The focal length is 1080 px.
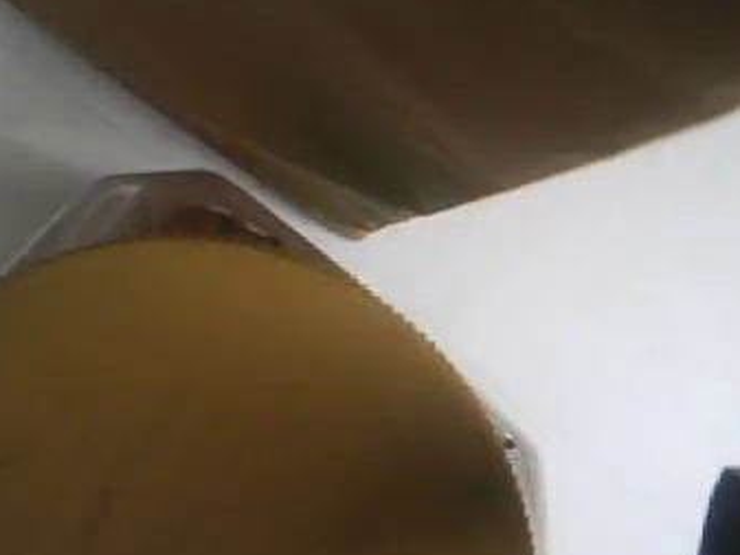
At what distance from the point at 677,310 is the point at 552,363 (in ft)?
0.12

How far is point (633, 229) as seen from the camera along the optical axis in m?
0.32

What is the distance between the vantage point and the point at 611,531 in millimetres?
314

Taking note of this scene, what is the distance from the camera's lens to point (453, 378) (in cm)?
13.9

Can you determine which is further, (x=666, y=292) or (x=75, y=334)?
(x=666, y=292)

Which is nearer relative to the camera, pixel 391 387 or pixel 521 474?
pixel 391 387

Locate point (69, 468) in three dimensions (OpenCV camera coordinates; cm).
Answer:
(-3.5, 2.3, 12.5)

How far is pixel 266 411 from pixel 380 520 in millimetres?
19

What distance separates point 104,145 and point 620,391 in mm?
160

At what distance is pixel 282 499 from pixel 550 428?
0.19m

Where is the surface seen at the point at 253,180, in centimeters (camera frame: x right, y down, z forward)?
(-3.2, -2.7, 29.8)

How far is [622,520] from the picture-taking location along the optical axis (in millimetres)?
314

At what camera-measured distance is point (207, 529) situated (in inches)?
4.99

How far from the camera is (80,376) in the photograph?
12.6cm

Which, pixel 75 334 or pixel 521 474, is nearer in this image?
pixel 75 334

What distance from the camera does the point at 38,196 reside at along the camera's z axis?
0.29 meters

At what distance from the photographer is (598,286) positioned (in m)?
0.31

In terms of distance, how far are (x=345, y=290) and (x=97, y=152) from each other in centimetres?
17.8

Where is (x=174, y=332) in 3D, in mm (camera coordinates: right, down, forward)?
(-23, 7, 128)

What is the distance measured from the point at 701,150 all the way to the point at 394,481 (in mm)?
217

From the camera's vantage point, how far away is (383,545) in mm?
130
